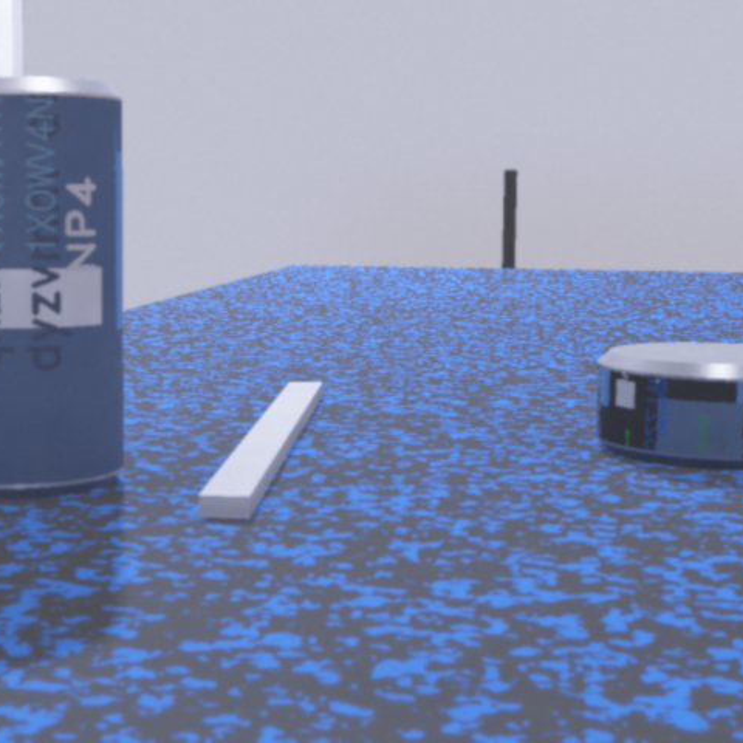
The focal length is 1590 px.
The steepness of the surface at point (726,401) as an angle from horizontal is 90 deg.
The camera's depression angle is 7 deg.
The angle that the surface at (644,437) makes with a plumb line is 0 deg.
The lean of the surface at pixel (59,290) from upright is 0 deg.
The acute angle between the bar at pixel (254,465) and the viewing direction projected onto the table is 3 deg.
